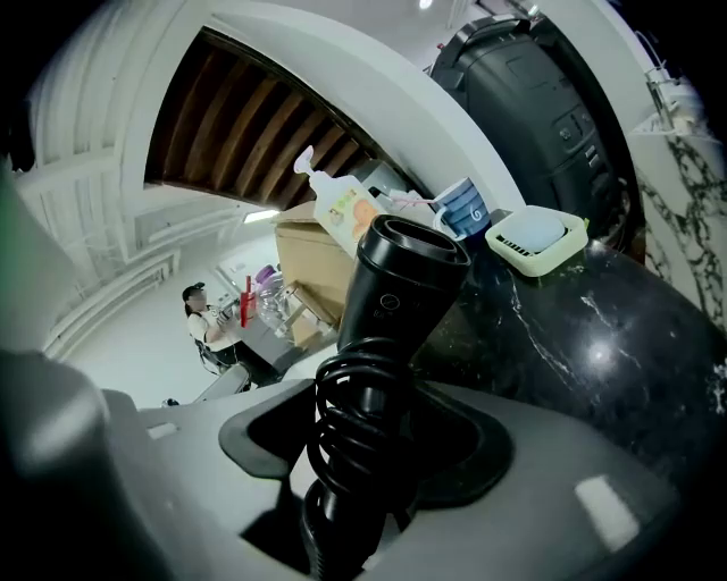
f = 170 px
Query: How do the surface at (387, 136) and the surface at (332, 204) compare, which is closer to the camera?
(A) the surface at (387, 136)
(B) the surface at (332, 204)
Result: (B) the surface at (332, 204)
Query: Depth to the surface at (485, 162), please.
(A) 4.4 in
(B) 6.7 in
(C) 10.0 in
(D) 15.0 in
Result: (D) 15.0 in
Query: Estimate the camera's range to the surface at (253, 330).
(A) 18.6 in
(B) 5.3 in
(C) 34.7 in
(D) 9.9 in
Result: (C) 34.7 in
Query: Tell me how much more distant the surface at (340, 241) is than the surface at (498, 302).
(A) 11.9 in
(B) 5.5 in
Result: (B) 5.5 in
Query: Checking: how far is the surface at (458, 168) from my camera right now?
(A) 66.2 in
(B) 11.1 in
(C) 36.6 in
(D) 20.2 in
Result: (D) 20.2 in
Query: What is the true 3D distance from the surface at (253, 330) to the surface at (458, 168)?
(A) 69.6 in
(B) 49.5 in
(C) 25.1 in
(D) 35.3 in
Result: (B) 49.5 in
